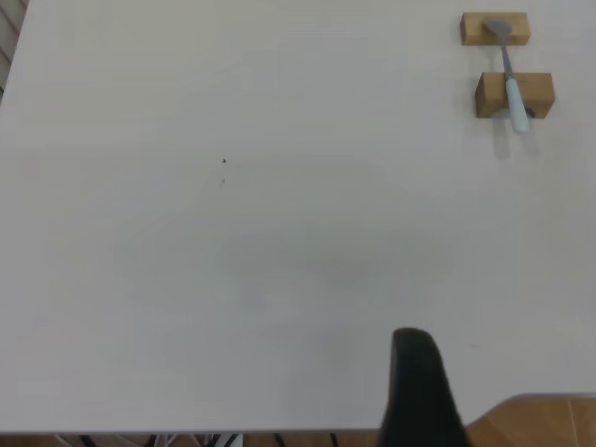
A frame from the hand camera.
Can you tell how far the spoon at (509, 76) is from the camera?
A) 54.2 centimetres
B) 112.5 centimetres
A
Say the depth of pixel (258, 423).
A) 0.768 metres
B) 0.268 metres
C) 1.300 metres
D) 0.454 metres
D
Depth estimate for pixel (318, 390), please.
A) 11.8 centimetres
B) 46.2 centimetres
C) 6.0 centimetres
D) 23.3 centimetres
B
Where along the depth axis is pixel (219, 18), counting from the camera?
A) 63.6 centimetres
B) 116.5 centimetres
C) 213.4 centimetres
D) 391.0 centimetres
A
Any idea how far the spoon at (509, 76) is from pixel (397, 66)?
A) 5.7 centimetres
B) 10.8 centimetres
B
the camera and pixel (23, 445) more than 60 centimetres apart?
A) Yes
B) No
A
